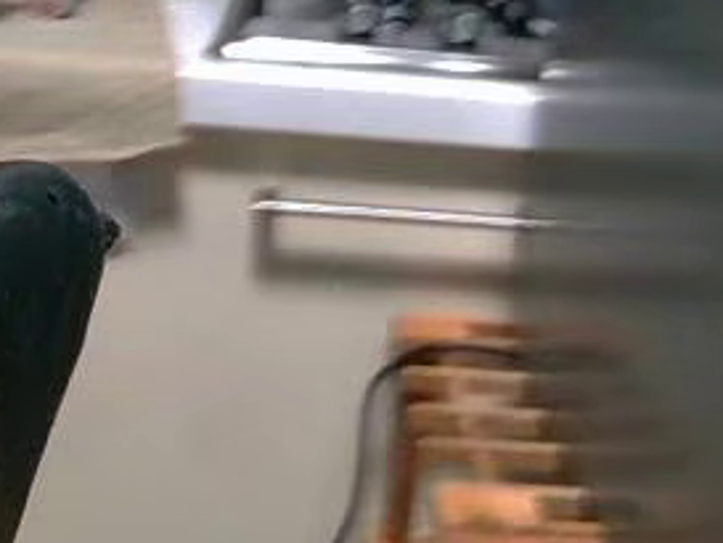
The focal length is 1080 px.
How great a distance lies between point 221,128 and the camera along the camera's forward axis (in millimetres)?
695

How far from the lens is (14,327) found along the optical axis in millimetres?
83

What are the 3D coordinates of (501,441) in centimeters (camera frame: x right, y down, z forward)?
(8.3, 9.9, 65.5)

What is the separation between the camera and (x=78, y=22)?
79.5 centimetres

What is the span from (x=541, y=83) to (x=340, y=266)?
185mm

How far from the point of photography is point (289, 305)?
750 millimetres

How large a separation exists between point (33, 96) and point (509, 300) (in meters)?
0.35

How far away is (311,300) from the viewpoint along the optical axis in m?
0.75

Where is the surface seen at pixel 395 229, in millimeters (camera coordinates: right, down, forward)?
(23, -30, 733)

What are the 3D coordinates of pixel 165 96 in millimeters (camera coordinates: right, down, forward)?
(-125, -111, 674)

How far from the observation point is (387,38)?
0.77 m

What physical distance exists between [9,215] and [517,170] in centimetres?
64.8

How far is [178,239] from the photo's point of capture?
0.73 m

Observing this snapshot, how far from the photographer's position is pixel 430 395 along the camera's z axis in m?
0.71

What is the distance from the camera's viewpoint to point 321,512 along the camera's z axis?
2.668ft
